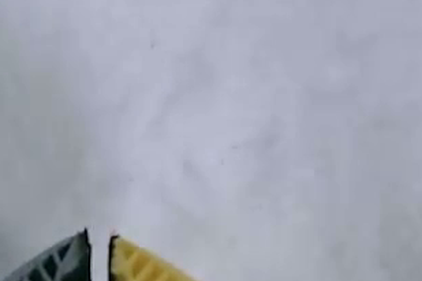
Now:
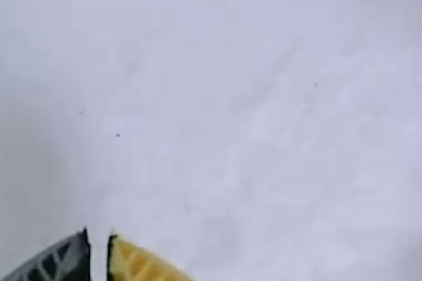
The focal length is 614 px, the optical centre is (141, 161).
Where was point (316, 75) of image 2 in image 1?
out of view
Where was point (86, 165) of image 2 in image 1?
[33, 7]
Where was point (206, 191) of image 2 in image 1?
[174, 14]
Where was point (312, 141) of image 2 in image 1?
out of view
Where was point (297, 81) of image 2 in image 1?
out of view
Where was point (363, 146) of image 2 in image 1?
out of view
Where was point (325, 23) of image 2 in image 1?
out of view
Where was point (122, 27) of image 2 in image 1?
out of view
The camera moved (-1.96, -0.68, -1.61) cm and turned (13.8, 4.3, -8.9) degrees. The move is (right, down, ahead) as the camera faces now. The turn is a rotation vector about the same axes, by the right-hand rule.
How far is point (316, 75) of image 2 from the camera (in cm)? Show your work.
Same point in image 1: out of view, so can't triangulate
Estimated depth: about 19.9 cm
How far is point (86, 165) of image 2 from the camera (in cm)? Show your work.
Same point in image 1: (33, 7)
Lens distortion: small
Without the rotation = (33, 7) rotated by (-13.8, -4.3, 8.9) degrees = (3, 138)
Disparity in x = 3 - 86 = -83 px
Pixels from centre = 3 - 141 = -138 px
Depth = (focal length * move right - pixels from centre * move ahead) / disparity = (614 * (-1.96) - (-138) * (-1.61)) / (-83) = (-1203.44 - 222.18) / (-83) = -1425.62 / (-83) = 17.2 cm
